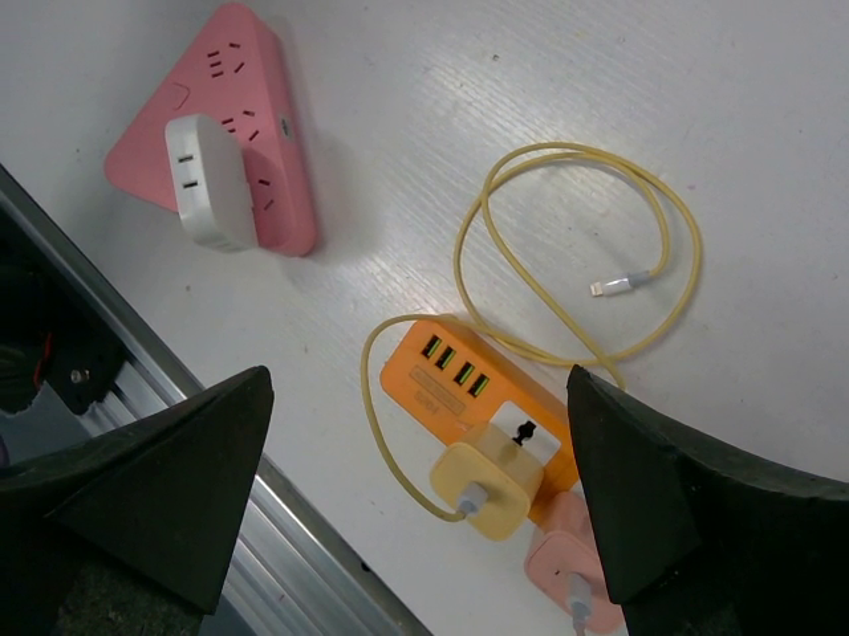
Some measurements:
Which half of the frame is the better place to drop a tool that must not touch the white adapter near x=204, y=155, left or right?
right
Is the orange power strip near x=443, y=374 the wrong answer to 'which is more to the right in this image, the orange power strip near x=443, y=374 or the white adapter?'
no
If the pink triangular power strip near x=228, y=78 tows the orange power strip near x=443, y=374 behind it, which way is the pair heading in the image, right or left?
left
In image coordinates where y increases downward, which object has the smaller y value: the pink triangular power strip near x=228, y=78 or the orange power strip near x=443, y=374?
the pink triangular power strip
